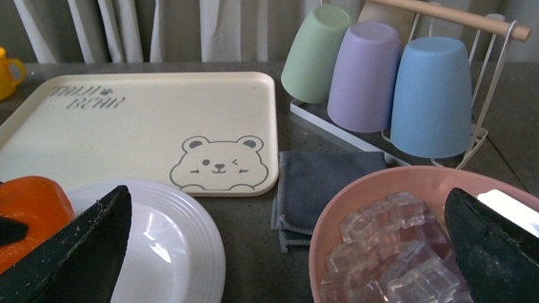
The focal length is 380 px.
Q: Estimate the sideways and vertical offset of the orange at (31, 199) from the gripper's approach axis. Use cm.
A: Left by 14.9 cm; down by 9.5 cm
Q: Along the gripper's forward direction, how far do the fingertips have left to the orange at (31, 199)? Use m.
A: 0.100 m
